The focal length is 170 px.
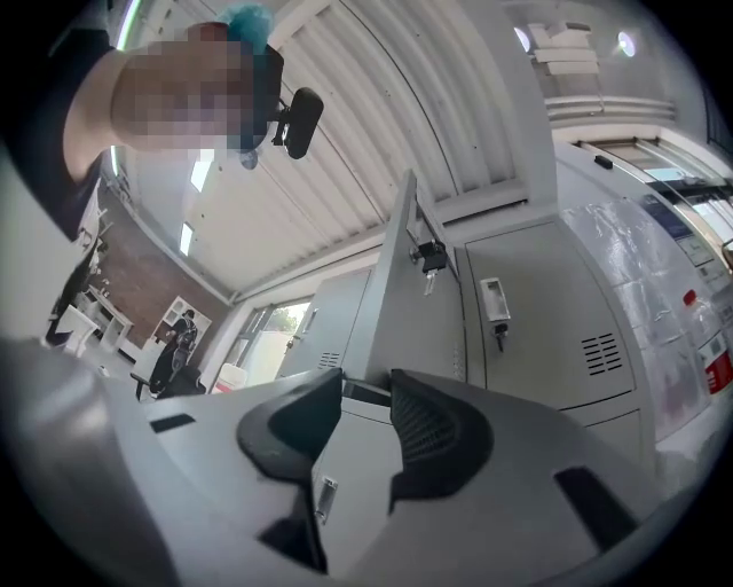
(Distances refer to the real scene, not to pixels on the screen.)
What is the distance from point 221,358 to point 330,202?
370.1 cm

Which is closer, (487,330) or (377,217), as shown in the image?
(487,330)

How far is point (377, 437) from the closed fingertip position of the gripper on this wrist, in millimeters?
276

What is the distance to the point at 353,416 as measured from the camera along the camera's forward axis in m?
0.315

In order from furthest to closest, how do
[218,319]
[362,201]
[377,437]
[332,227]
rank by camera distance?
1. [218,319]
2. [332,227]
3. [362,201]
4. [377,437]

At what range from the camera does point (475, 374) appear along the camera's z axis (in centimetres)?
24.9

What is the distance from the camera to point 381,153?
1144 millimetres

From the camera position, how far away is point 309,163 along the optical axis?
4.295 feet

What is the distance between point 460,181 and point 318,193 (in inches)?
50.20

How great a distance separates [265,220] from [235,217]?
563 millimetres

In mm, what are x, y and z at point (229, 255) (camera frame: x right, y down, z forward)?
(-2542, -623, 2720)

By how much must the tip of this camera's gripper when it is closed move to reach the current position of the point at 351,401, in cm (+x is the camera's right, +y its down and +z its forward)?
(-2.5, 19.8, 23.6)

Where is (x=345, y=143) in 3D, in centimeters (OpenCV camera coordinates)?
(-16.1, -114.9, 113.6)

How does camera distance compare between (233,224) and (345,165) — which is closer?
(345,165)

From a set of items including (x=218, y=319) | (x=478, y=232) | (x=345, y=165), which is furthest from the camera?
(x=218, y=319)

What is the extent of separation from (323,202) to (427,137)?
1.098m

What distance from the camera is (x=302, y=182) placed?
57.90 inches

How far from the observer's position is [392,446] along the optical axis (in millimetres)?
240

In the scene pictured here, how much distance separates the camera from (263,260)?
259.7 cm

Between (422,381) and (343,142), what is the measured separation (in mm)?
1613

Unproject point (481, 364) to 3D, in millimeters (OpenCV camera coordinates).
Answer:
(201, 131, 253)

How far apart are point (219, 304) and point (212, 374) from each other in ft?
5.804

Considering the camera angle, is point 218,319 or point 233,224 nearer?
point 233,224

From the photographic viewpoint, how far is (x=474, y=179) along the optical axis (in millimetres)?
1098

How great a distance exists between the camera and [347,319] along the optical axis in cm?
52.7

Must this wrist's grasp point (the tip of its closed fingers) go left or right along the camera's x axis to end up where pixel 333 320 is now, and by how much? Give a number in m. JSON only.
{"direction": "left", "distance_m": 0.098}

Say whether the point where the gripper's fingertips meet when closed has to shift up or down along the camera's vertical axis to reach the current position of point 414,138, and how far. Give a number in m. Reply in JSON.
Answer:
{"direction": "up", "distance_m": 1.151}
